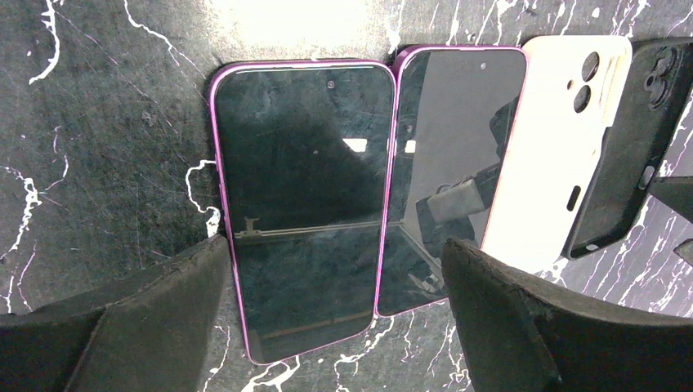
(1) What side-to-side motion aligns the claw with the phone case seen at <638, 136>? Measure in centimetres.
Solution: 21.5 centimetres to the right.
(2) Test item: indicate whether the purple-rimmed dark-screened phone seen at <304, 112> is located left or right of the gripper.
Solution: Left.
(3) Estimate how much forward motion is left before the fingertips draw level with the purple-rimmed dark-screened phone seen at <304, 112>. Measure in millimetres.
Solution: 27 millimetres.
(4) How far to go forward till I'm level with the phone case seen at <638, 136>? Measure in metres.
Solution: 0.112 metres.
